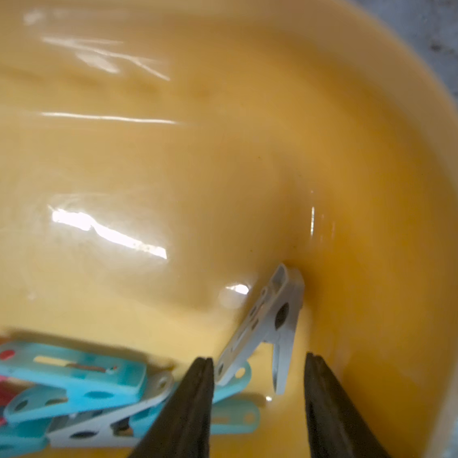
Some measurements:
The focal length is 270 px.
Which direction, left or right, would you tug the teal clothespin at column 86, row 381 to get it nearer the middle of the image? Right
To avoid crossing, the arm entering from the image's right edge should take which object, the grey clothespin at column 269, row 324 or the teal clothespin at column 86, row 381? The grey clothespin
